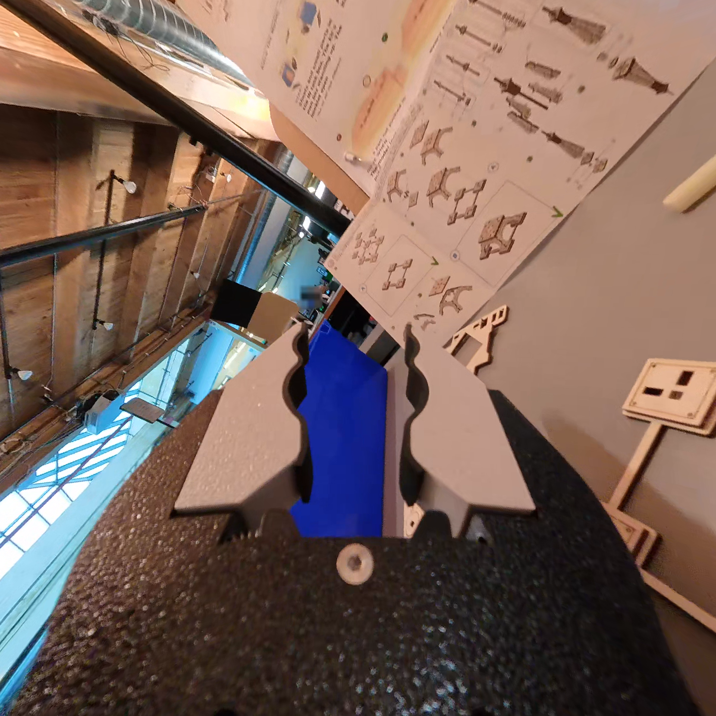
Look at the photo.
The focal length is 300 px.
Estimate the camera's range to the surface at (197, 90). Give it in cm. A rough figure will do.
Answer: 305 cm
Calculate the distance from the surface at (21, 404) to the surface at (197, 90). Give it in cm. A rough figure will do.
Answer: 448 cm
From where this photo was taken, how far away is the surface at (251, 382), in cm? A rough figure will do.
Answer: 10 cm
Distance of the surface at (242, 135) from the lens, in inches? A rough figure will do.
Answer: 151 in
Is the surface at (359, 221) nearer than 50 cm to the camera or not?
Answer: Yep
